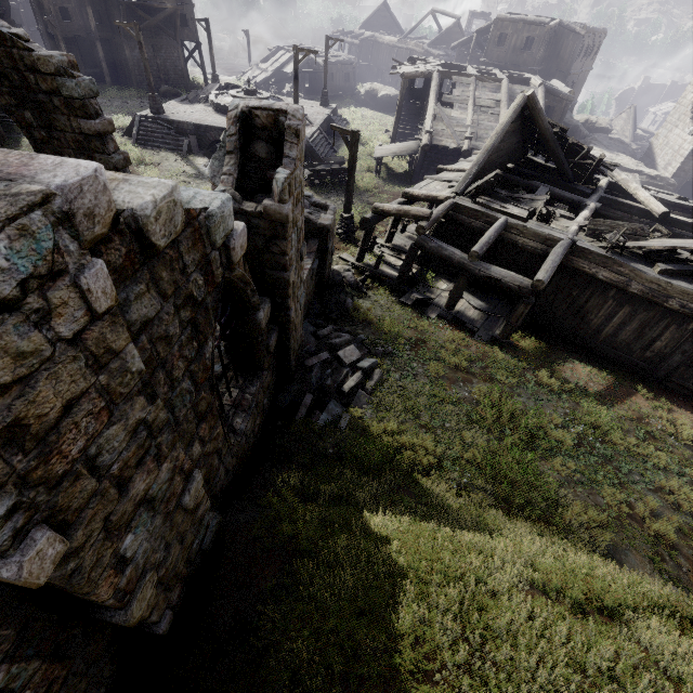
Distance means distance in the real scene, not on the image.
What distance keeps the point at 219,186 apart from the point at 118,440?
197 inches

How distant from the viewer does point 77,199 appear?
2.05 metres

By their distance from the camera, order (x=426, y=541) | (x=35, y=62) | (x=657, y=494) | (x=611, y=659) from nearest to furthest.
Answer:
(x=611, y=659) → (x=426, y=541) → (x=657, y=494) → (x=35, y=62)

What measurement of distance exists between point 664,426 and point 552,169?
14.4m

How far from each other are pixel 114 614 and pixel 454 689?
312 cm

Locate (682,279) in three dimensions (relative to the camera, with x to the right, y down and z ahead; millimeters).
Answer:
(10780, -2135, 11109)

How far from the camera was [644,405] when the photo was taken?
37.0 ft

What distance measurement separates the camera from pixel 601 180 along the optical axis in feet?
57.6

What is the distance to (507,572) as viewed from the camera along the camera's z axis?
13.7ft

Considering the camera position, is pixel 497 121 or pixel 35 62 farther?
pixel 497 121

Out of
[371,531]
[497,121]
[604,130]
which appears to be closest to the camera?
[371,531]

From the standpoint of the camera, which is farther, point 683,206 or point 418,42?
point 418,42

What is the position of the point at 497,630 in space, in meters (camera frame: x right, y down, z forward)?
(1.57, 2.96, 3.61)

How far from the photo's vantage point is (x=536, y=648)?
351 centimetres

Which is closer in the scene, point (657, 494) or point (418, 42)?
point (657, 494)

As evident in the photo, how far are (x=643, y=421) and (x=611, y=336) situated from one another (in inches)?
130

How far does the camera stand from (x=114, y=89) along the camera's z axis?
104ft

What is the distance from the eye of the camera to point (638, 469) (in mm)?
9195

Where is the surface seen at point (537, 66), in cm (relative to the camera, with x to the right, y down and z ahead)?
(1642, -2405, 2977)

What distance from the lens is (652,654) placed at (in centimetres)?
352

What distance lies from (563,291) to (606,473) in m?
6.80

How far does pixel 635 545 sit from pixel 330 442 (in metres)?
6.92

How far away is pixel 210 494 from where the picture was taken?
5.42 meters
